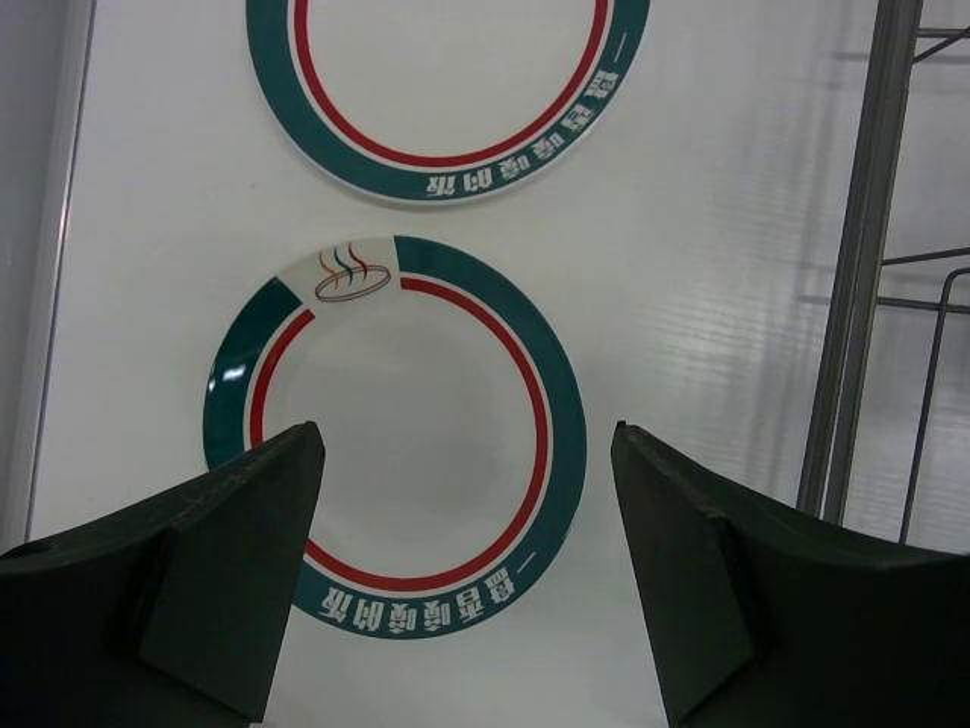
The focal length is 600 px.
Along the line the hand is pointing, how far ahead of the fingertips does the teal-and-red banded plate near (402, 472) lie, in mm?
75
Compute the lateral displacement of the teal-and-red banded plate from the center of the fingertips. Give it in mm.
39 to the left
